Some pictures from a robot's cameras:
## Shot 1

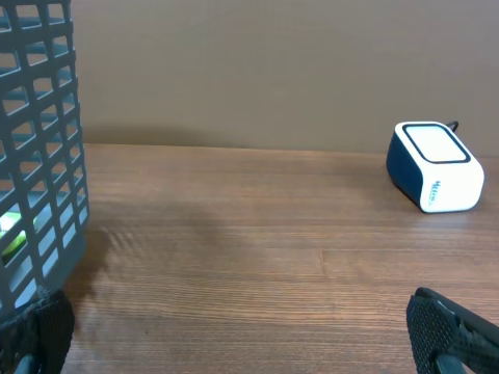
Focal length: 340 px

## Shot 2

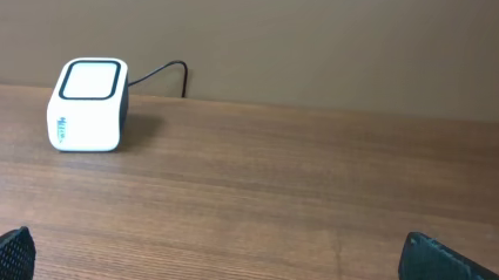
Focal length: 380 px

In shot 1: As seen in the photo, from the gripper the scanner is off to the right.
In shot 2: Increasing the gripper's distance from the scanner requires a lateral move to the right.
